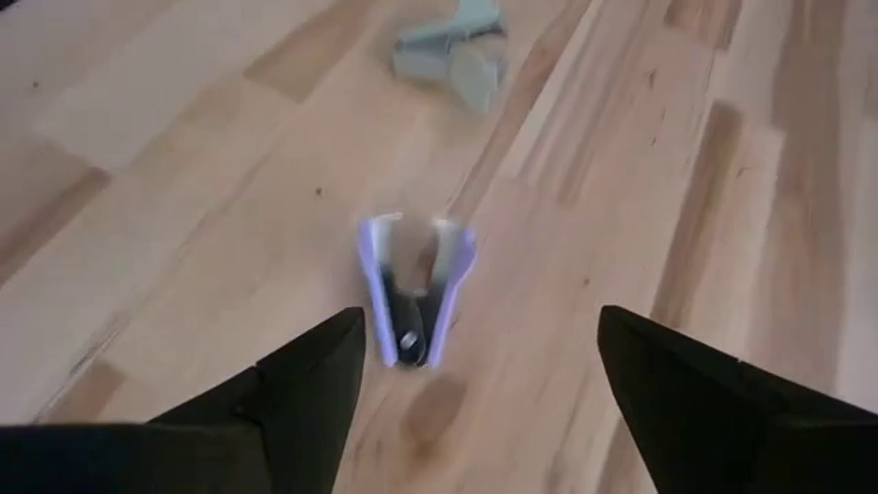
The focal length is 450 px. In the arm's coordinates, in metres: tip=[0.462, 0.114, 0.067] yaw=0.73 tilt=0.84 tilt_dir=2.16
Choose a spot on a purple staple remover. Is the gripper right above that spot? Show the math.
Purple staple remover: pixel (408, 330)
Going straight down, the gripper lands at: (447, 374)
Offset right in the image: about -0.016 m
Offset up in the image: about 0.013 m
Image right, in the arm's axes = (cos(yaw), sin(yaw)) = (cos(0.73), sin(0.73)) = (0.745, 0.667)
Image up, in the arm's axes = (-sin(yaw), cos(yaw)) = (-0.667, 0.745)
Move = offset right * image right + offset up * image up = -0.016 * (0.745, 0.667) + 0.013 * (-0.667, 0.745) = (-0.021, -0.001) m
New position = tip + move = (0.462, 0.114) + (-0.021, -0.001) = (0.441, 0.113) m
Length of the move = sqrt((-0.021)^2 + (-0.001)^2) = 0.021 m
Lined up (within 0.02 m)? 0.021 >= 0.02, so no
